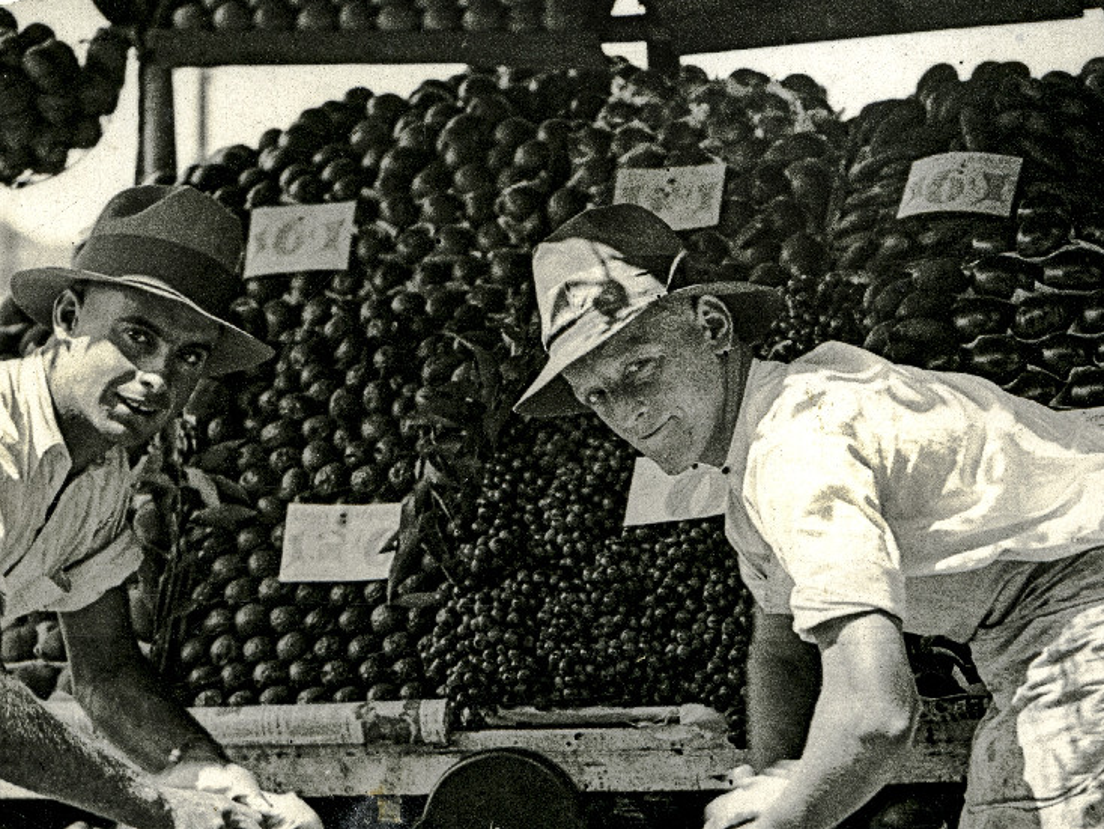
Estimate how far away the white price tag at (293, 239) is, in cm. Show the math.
Edges: (247, 243), (354, 233)
Real span ~ 20.8 cm
Apparent span = sqrt((354 - 247)**2 + (243 - 233)**2) = 107 px
Focal length ~ 2720 px
Depth = focal length * real span / apparent span = 2720 * 20.8 / 107 = 528.7 cm
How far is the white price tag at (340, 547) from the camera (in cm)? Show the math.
Edges: (284, 528), (399, 528)
Real span ~ 21.4 cm
Apparent span = 399 - 284 = 115 px
Depth = focal length * real span / apparent span = 2720 * 21.4 / 115 = 506.2 cm
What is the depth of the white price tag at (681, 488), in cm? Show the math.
Edges: (629, 492), (727, 492)
Real span ~ 17.5 cm
Apparent span = 727 - 629 = 98 px
Depth = focal length * real span / apparent span = 2720 * 17.5 / 98 = 485.7 cm
